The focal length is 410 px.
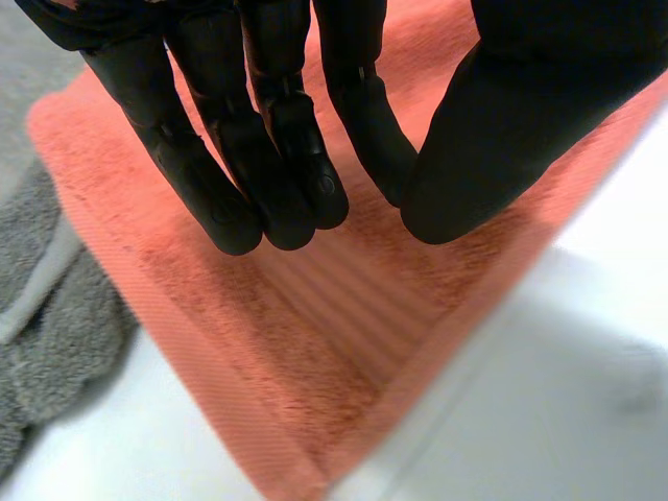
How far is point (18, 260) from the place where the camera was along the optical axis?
0.19m

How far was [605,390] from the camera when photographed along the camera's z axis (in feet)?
0.30

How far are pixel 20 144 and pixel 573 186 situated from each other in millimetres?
559

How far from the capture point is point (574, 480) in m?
0.09

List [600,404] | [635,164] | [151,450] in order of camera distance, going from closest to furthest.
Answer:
[600,404], [635,164], [151,450]

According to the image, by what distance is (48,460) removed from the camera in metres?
0.18

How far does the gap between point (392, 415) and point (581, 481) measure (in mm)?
45

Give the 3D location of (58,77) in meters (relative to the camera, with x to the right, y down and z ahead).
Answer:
(-0.314, -0.201, 0.462)

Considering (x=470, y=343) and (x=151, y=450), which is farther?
(x=151, y=450)

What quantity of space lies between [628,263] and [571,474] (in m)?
0.05

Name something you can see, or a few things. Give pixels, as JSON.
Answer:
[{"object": "towel", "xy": [314, 346]}]

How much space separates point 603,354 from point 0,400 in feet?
0.72

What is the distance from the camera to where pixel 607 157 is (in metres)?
0.11

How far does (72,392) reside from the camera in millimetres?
172

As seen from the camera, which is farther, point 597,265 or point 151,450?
point 151,450

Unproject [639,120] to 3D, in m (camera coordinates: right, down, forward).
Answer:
(0.086, -0.038, 0.114)

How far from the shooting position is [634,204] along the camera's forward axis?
10.5 cm

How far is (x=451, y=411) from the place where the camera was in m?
0.10
